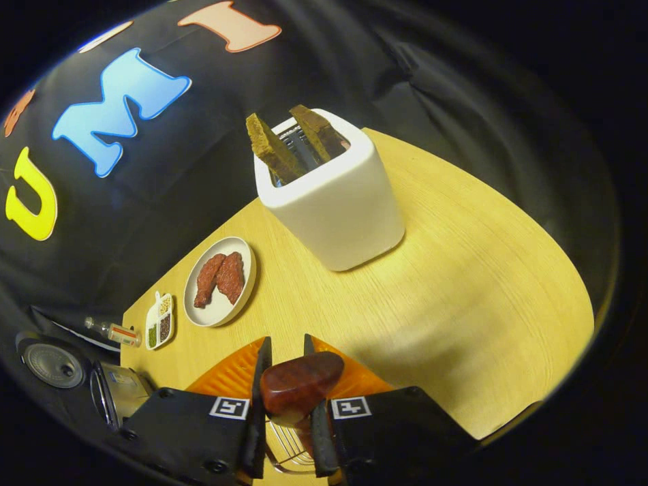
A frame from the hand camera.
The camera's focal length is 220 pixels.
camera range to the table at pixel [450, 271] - 22.3 centimetres
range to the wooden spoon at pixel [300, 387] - 6.6 centimetres
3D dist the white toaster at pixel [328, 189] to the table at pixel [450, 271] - 17.6 centimetres
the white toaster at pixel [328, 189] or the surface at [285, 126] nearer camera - The white toaster at pixel [328, 189]
